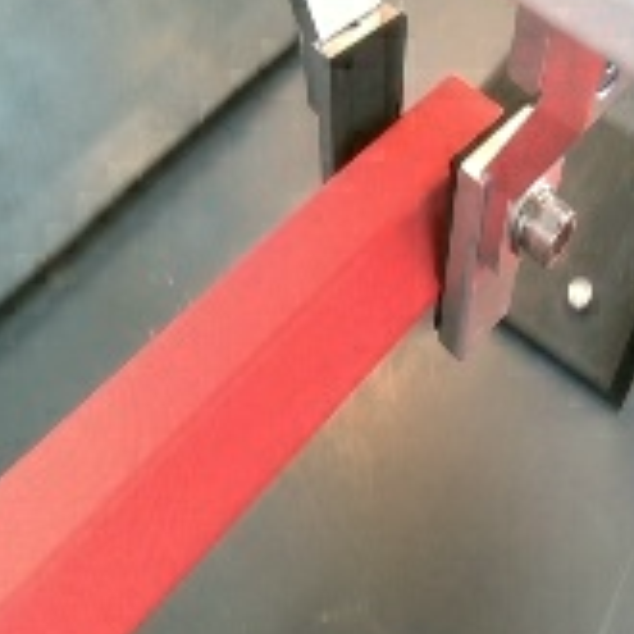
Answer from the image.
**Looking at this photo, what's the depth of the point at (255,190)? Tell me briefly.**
In camera coordinates, the point at (255,190) has a depth of 30.5 centimetres.

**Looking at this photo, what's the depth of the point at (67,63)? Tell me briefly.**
In camera coordinates, the point at (67,63) has a depth of 29.1 centimetres.

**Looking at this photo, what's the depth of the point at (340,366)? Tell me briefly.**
In camera coordinates, the point at (340,366) has a depth of 12.7 centimetres.

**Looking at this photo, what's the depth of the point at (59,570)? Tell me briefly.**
In camera coordinates, the point at (59,570) has a depth of 9.9 centimetres.

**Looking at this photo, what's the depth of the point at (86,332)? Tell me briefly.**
In camera coordinates, the point at (86,332) has a depth of 26.8 centimetres.

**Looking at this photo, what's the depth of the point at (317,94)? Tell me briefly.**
In camera coordinates, the point at (317,94) has a depth of 14.6 centimetres.

